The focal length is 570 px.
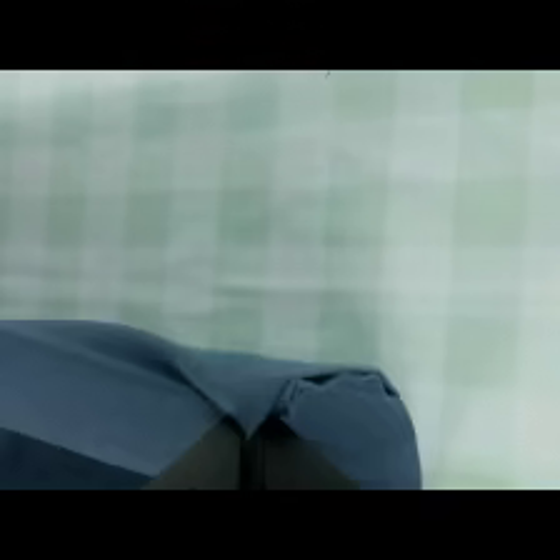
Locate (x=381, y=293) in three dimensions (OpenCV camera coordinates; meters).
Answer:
(0.085, -0.011, 0.351)

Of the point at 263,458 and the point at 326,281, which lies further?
the point at 326,281

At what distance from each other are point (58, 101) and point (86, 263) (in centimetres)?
13.0

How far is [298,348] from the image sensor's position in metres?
0.373

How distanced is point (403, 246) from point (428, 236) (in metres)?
0.015

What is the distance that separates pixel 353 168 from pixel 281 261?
7.4cm

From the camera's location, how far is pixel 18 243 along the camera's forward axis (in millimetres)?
466

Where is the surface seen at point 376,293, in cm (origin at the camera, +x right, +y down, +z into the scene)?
(8.2, -1.1, 35.3)

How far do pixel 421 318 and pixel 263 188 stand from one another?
0.133 m

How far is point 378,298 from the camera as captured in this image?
352 millimetres

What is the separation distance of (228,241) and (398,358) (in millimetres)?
137

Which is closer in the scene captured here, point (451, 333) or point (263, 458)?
point (263, 458)

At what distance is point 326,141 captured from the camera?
365 millimetres

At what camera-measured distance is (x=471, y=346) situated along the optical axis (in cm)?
33.1

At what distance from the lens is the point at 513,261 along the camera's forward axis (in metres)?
0.324

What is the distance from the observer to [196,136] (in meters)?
0.401

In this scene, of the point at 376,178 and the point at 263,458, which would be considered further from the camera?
the point at 376,178

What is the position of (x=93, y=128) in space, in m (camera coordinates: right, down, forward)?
(-0.113, -0.138, 0.435)

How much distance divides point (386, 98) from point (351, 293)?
12.1 cm

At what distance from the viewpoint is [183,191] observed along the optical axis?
406 millimetres

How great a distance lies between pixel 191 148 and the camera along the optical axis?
1.321ft
